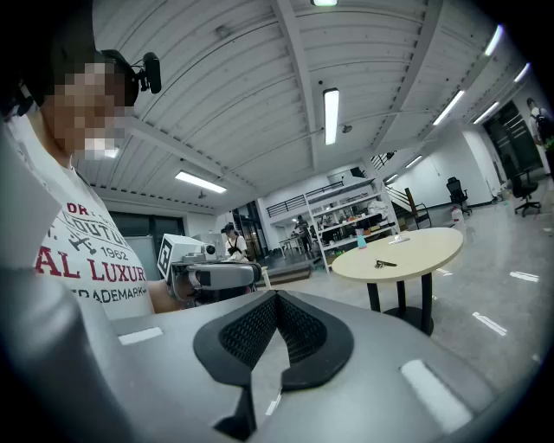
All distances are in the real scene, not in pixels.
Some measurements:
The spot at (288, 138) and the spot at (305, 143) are 0.5 m apart.
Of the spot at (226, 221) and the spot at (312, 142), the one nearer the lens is the spot at (312, 142).
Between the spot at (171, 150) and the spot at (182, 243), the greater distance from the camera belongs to the spot at (171, 150).
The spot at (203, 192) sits 3.2 m from the camera.
